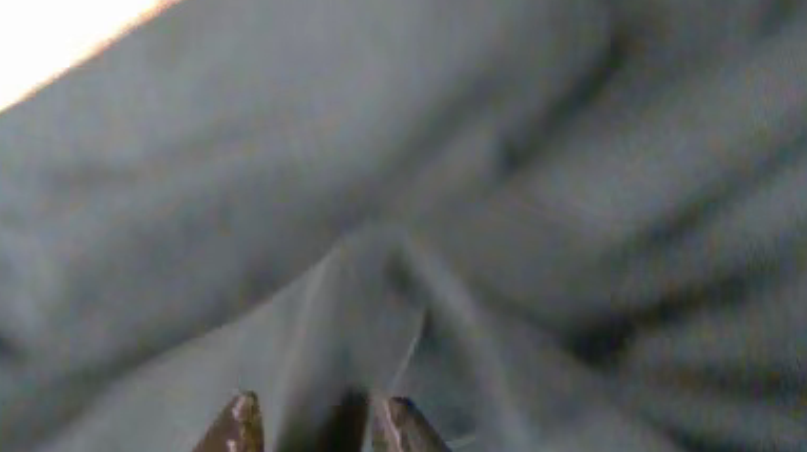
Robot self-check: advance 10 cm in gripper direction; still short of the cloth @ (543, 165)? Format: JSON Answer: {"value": false}
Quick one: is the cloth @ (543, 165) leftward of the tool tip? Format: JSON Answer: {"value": false}
